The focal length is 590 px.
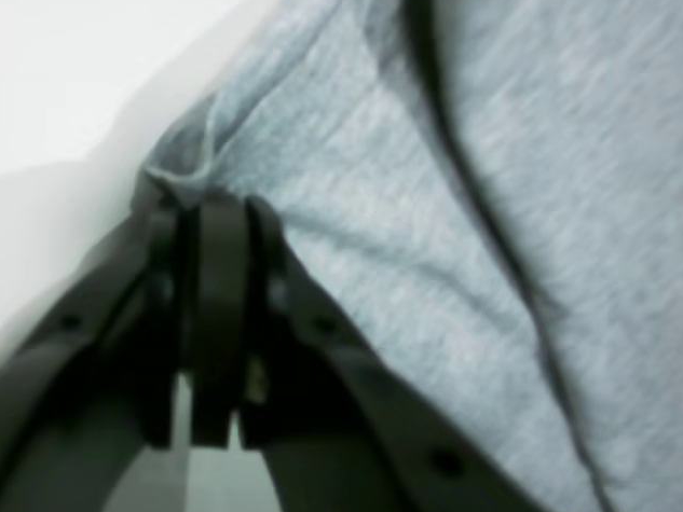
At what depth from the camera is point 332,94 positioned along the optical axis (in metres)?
0.142

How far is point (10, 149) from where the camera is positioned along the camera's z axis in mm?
118

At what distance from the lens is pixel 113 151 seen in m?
0.131

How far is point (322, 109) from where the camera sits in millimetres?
141

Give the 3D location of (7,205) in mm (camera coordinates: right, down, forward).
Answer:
(-75, -12, 121)

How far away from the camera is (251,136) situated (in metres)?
0.134

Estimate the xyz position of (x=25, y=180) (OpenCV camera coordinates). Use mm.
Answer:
(-71, -17, 122)

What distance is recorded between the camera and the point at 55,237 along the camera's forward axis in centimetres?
12.9

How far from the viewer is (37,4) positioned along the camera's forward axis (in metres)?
0.114

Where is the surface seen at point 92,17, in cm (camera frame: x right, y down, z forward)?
(-5.4, -5.3, 12.1)

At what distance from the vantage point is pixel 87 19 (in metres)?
0.121

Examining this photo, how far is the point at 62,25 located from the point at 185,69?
0.096 feet

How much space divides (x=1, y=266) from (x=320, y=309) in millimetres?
82

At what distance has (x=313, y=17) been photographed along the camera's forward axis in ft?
0.470
